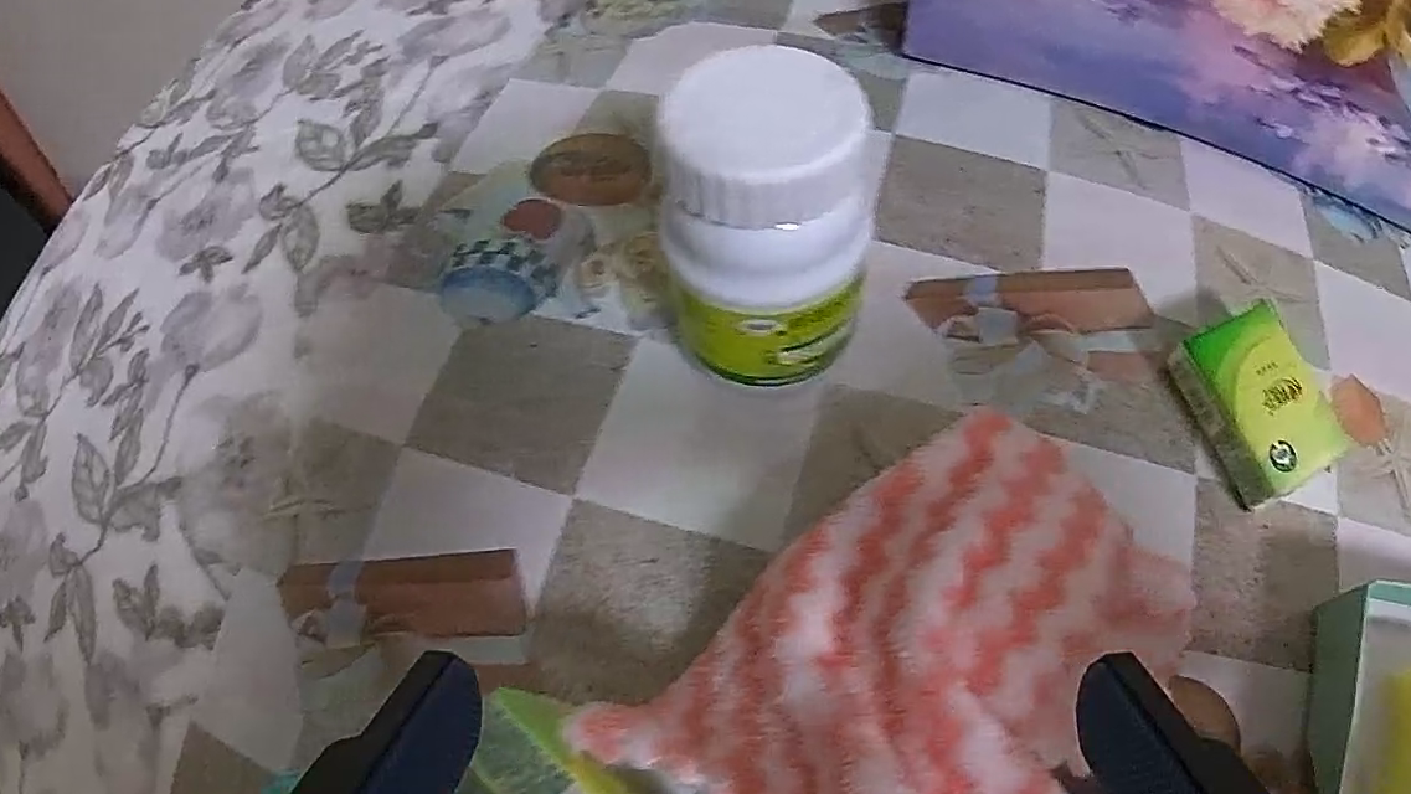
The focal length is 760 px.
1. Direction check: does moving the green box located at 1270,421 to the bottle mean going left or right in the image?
left
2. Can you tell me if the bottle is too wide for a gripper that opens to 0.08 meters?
no
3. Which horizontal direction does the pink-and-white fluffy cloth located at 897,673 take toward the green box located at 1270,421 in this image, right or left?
right
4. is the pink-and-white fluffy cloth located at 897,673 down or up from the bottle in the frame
down
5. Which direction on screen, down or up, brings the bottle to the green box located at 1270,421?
down
